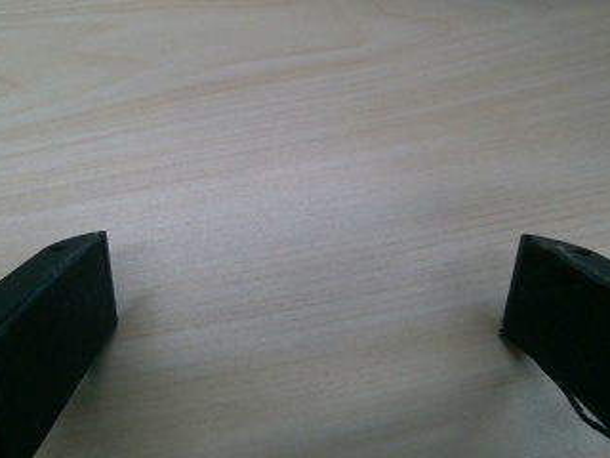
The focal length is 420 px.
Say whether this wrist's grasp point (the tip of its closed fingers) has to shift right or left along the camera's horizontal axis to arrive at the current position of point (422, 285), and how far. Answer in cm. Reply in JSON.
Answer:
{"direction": "right", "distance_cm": 2.9}

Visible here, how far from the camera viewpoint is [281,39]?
14.3 centimetres

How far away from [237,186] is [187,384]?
0.054 meters

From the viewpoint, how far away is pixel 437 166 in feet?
0.401

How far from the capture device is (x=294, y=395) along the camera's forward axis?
93 millimetres

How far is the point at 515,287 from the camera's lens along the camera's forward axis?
3.45 inches

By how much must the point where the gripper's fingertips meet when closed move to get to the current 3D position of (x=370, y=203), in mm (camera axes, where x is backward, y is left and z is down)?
(-2, -17, -15)

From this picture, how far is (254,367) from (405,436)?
1.41 inches

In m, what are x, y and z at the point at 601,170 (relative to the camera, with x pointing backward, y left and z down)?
(-0.125, -0.085, -0.017)

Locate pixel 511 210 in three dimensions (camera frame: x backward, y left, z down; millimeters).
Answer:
(-117, -56, -5)

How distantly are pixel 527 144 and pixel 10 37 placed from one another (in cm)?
17.6

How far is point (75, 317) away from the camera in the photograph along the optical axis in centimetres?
7.0

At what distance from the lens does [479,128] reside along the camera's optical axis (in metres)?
0.130

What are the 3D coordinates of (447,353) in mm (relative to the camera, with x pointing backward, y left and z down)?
(-99, -33, 29)

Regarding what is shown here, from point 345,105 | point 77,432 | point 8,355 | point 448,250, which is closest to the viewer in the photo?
point 8,355

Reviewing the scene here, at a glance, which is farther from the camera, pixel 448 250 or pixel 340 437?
pixel 448 250

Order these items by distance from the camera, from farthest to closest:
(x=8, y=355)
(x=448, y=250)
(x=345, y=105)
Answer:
(x=345, y=105)
(x=448, y=250)
(x=8, y=355)

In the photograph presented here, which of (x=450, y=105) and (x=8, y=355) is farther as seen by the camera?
(x=450, y=105)

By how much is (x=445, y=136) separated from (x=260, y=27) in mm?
74

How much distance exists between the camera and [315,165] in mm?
120

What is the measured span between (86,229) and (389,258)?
8.1 centimetres

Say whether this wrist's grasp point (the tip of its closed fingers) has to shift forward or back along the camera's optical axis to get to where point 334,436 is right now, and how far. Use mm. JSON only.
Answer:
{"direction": "back", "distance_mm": 24}

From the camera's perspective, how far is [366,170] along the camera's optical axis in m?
0.121

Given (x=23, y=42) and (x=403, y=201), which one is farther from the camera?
(x=23, y=42)

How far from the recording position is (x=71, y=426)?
0.284ft

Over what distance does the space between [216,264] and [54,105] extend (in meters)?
0.077

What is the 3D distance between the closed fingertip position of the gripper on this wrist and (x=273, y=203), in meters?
0.017
